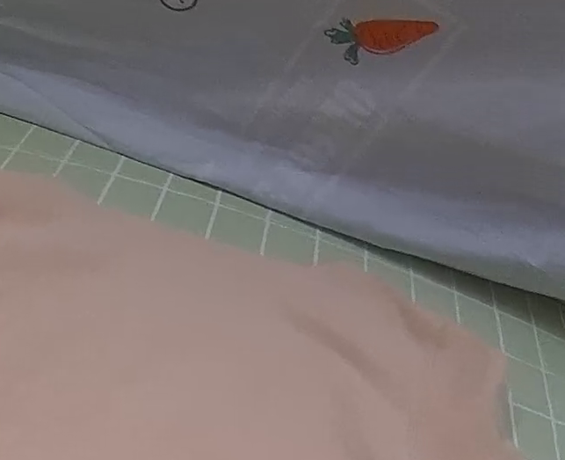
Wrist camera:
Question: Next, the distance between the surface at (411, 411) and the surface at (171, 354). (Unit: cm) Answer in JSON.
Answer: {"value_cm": 14.7}

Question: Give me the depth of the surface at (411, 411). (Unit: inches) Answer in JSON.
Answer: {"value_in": 14.9}

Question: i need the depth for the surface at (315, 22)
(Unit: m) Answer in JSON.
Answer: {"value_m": 0.435}

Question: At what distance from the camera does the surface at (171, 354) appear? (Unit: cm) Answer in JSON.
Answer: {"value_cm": 35.2}

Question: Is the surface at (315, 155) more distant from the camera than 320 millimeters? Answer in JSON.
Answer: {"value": true}

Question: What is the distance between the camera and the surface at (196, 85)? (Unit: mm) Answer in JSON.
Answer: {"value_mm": 475}

